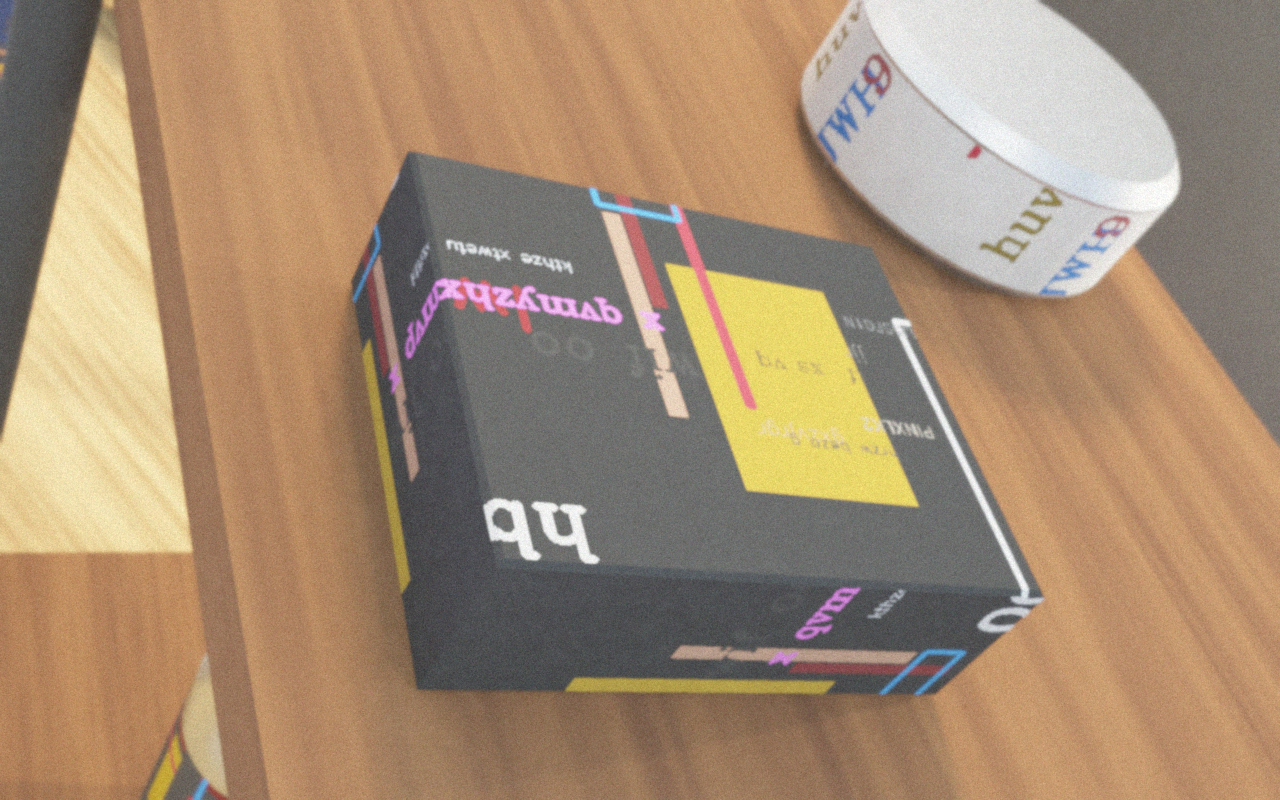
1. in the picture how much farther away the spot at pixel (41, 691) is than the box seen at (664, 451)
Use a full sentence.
The depth offset of the spot at pixel (41, 691) relative to the box seen at (664, 451) is 25.8 cm.
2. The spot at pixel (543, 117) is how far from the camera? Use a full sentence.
From the look of it, the spot at pixel (543, 117) is 27.1 cm from the camera.
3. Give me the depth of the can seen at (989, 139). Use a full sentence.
In this image, the depth of the can seen at (989, 139) is roughly 27.9 cm.
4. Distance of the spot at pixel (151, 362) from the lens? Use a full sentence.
The range from the camera to the spot at pixel (151, 362) is 56.1 cm.
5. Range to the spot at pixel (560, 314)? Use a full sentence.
Along the camera's viewing axis, the spot at pixel (560, 314) is 18.7 cm out.
